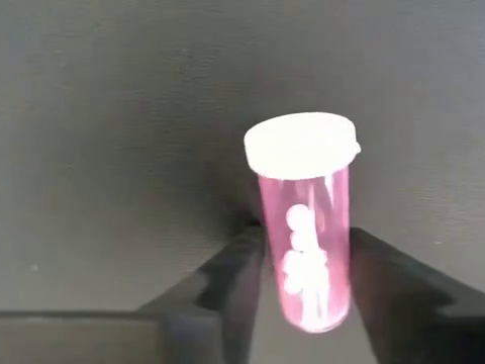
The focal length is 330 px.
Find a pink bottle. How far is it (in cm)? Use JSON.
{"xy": [302, 148], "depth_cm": 7.9}
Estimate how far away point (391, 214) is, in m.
0.107
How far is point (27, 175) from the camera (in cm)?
7.9
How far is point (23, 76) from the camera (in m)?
0.070
